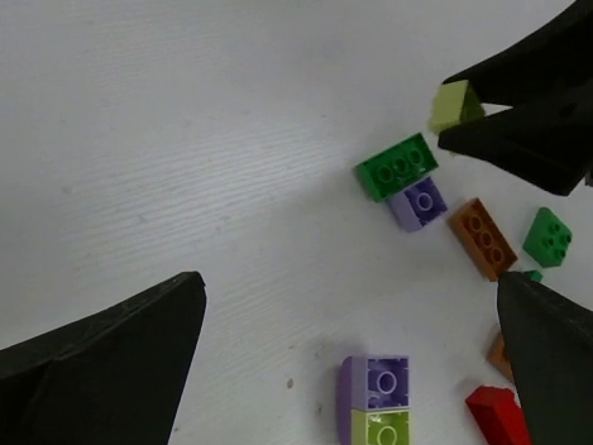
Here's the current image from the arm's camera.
Is the green brick at pixel 397,167 less than 2 cm wide? (Y/N)
N
the move from the orange brick at pixel 473,226 to the purple brick at pixel 417,205 in camera left/right, up/down, forward/back? Use centimetres.
left: 5.0 cm / up: 1.6 cm / back: 4.4 cm
Is the purple brick at pixel 417,205 narrow enough to fit in a gripper that opens to 2 cm? (Y/N)
N
